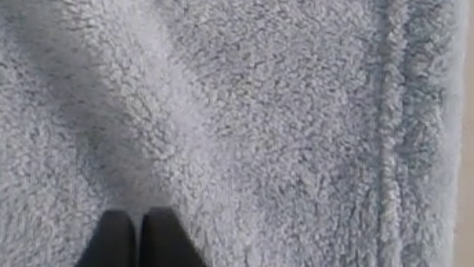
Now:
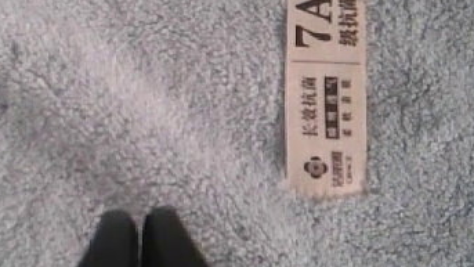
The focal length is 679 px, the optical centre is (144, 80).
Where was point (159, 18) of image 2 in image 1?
out of view
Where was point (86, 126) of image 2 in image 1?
out of view
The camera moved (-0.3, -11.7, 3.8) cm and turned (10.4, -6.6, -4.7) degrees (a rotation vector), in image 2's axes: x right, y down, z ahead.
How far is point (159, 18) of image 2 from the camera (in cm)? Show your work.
Match in image 1: out of view, so can't triangulate
Depth by eye ≈ 18.6 cm
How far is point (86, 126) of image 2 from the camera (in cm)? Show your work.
Match in image 1: out of view, so can't triangulate
Depth by eye ≈ 18.0 cm
